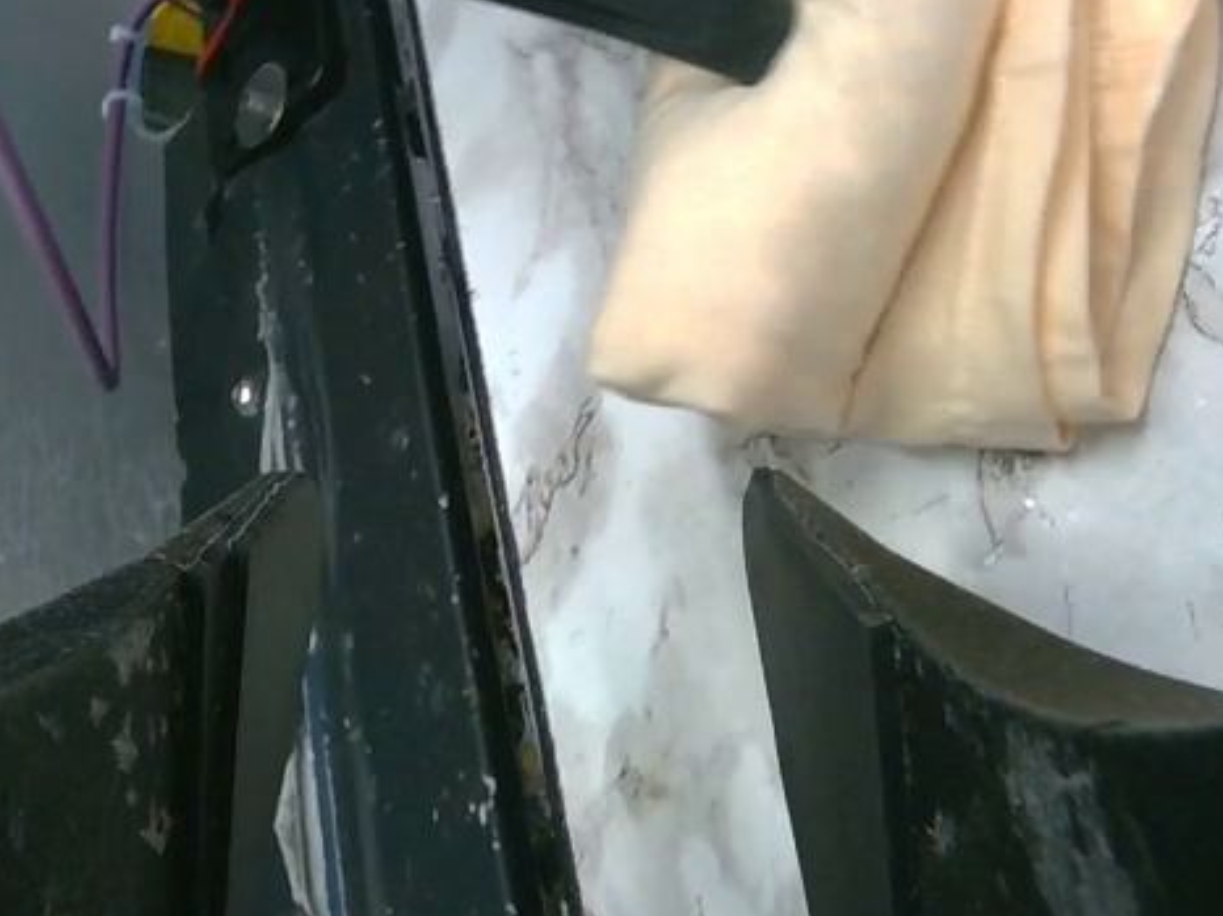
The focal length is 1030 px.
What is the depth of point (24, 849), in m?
0.069
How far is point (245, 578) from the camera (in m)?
0.114
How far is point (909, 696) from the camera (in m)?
0.076
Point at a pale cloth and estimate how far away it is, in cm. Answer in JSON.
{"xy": [917, 237], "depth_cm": 16.4}
